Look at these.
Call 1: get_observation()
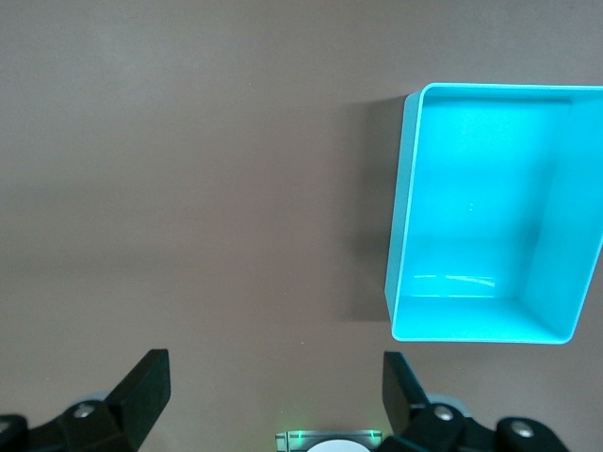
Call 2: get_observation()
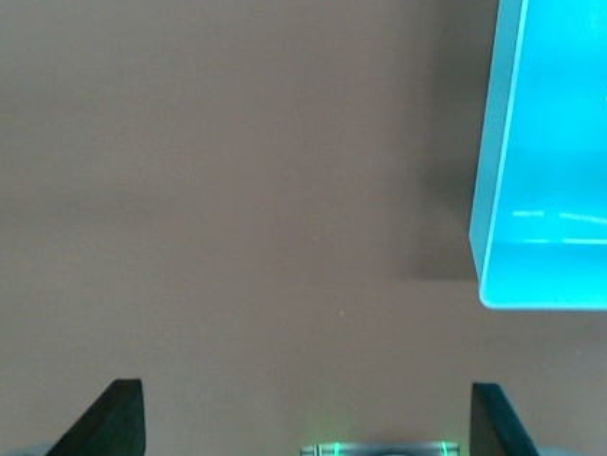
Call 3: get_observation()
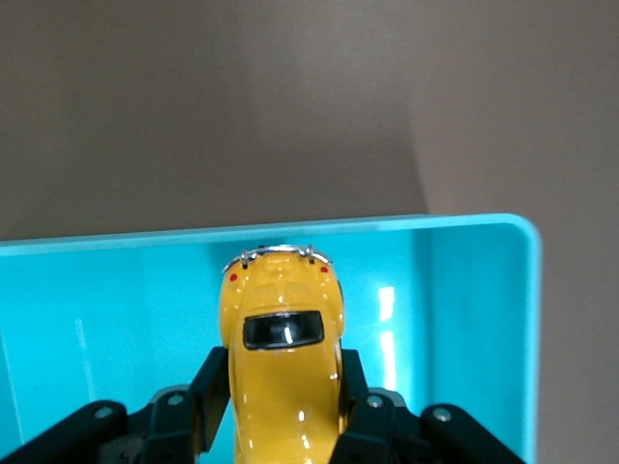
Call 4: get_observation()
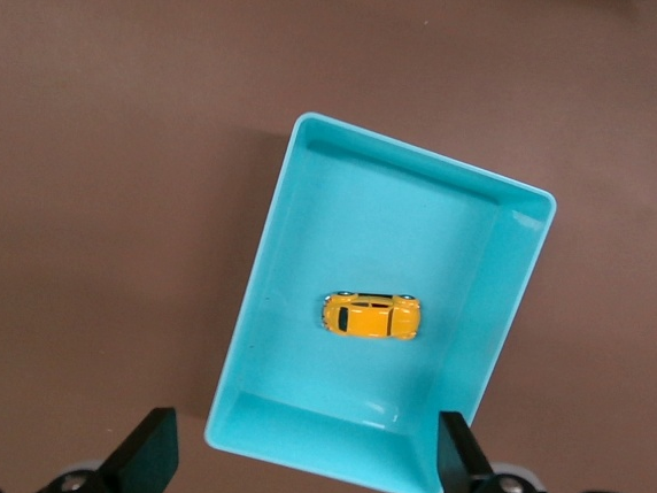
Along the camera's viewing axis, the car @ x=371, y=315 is forty-six centimetres out.
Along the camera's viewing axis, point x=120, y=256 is forty-nine centimetres out.
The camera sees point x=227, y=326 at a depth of fifty centimetres.
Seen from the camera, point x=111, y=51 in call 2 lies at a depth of fifty centimetres.
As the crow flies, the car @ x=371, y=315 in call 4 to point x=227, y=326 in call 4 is seventeen centimetres.
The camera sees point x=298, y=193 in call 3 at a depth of twenty-five centimetres.
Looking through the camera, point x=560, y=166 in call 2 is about fifty-two centimetres away.
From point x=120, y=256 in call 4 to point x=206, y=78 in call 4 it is twenty-one centimetres.
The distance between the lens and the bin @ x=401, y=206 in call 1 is forty-seven centimetres.
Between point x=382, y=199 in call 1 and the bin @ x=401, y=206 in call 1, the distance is six centimetres.
